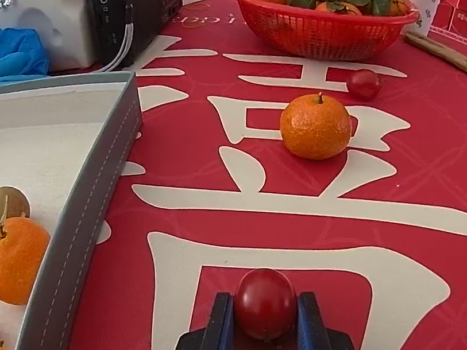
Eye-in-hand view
> In terms of actual size, which is smaller: the small red tomato near column 263, row 299 or the orange near column 315, row 123? Return JSON.
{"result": "small red tomato"}
> To get to the small red tomato near column 263, row 299 in this view, which way must the tray near column 49, row 143 slide, left or right? Return JSON.
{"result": "right"}
> For a robot that picked up the orange near column 315, row 123, which way would it carry it to reach the tray near column 49, row 143, left or right in the frame? Return JSON.
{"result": "left"}
> Using the small red tomato near column 263, row 299 as the baseline, is the tray near column 49, row 143 farther from the camera or closer to it? Return JSON.
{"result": "farther"}
> The small red tomato near column 263, row 299 won't move. To reach it, does the orange near column 315, row 123 go up or down in the image? Return JSON.
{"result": "down"}
